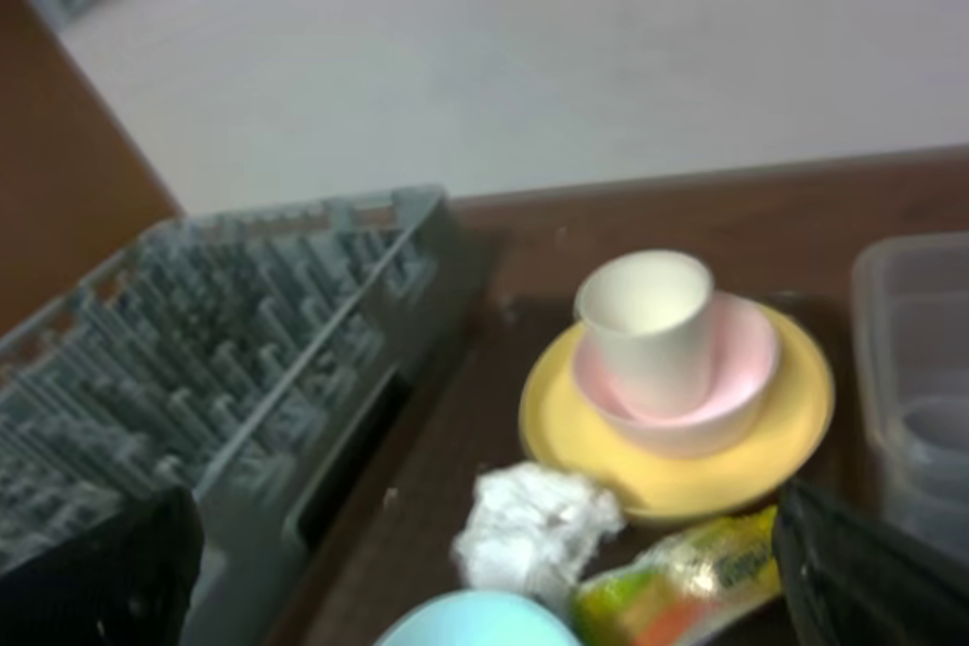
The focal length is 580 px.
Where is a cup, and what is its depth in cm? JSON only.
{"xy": [646, 295], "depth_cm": 35.4}
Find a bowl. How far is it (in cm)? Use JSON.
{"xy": [693, 433], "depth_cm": 31.4}
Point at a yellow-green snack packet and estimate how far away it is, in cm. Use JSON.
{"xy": [702, 580], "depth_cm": 28.2}
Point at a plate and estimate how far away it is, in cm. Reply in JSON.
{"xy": [670, 490], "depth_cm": 32.8}
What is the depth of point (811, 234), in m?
0.457
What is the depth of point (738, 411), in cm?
30.7
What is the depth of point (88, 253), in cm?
92.4
